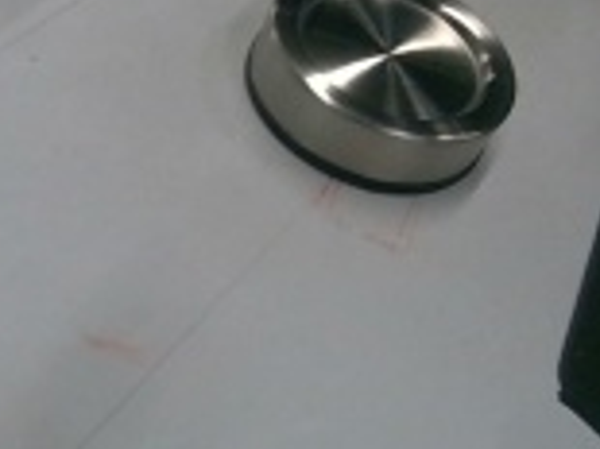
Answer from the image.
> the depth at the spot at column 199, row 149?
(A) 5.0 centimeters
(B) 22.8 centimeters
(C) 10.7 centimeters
(B) 22.8 centimeters
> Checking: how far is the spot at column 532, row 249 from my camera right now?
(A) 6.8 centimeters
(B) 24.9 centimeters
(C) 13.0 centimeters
(B) 24.9 centimeters
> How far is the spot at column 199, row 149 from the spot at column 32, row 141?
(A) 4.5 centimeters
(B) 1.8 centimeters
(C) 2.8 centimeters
(A) 4.5 centimeters
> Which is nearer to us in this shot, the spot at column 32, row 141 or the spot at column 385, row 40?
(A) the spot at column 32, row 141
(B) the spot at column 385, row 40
(A) the spot at column 32, row 141
